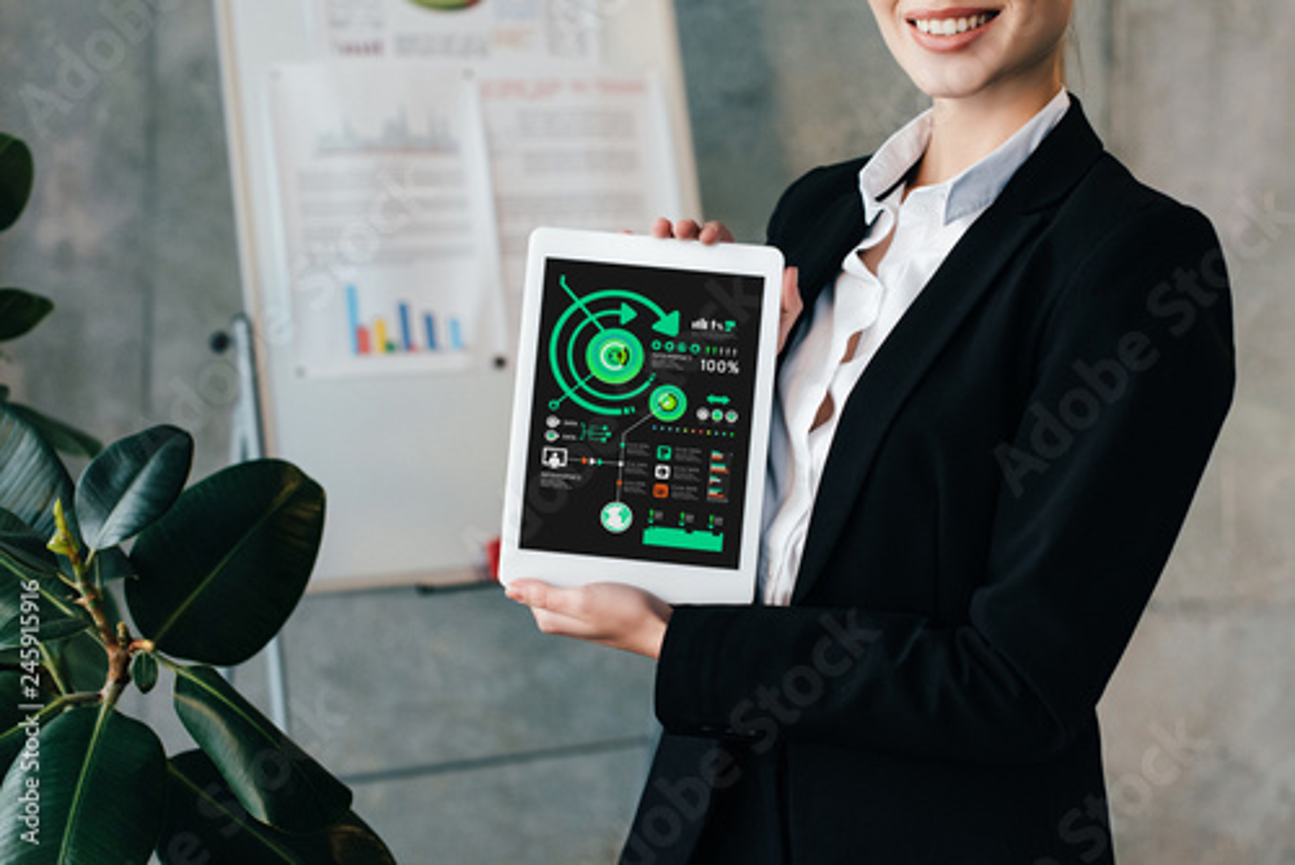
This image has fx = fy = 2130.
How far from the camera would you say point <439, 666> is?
2.75 m.
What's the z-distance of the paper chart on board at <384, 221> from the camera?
2.24 m.
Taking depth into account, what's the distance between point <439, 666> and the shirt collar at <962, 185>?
1.56 m.
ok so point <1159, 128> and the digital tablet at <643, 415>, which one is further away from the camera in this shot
Point <1159, 128>.
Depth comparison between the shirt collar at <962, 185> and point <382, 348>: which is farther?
Point <382, 348>.
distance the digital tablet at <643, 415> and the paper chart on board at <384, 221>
0.98 m.
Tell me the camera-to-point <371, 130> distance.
2.26 m.
